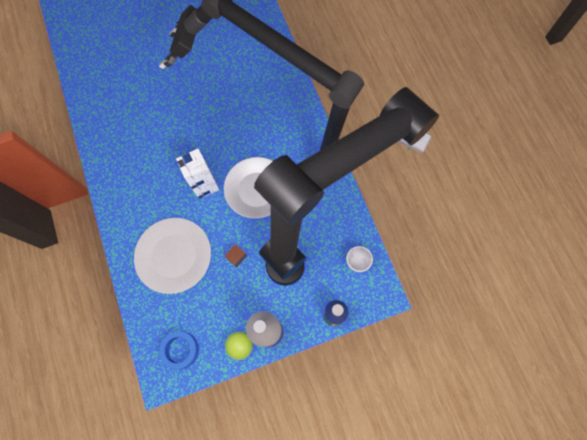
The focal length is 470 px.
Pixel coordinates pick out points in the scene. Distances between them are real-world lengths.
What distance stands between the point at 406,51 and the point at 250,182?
1639 mm

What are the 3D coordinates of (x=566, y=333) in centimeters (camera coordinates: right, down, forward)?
(131.0, 54.5, 226.6)

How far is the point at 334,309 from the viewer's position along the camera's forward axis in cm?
127.8

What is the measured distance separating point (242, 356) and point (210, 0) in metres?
0.96

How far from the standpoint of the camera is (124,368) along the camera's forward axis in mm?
2283

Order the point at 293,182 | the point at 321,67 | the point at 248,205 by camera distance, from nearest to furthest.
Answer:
the point at 293,182 < the point at 321,67 < the point at 248,205

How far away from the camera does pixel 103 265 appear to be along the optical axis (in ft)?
7.97

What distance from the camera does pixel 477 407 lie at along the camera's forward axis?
7.173ft

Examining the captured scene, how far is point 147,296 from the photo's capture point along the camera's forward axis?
1484 mm

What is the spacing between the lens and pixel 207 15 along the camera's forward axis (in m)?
1.19

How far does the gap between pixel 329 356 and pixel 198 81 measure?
4.556 feet

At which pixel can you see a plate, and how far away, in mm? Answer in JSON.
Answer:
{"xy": [172, 255], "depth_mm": 1515}

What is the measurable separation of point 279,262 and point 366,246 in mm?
364

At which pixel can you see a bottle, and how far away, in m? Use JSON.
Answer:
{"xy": [335, 313], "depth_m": 1.275}

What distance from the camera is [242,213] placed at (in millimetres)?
1527

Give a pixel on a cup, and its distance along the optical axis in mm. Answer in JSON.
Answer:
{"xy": [359, 259], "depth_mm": 1493}

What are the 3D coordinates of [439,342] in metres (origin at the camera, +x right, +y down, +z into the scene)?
(0.705, 0.592, 2.272)

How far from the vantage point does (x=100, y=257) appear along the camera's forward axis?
8.008 feet

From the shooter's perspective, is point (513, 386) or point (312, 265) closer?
point (312, 265)

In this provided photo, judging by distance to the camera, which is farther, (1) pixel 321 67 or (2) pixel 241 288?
(2) pixel 241 288

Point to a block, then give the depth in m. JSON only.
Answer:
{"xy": [235, 256], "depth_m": 1.464}
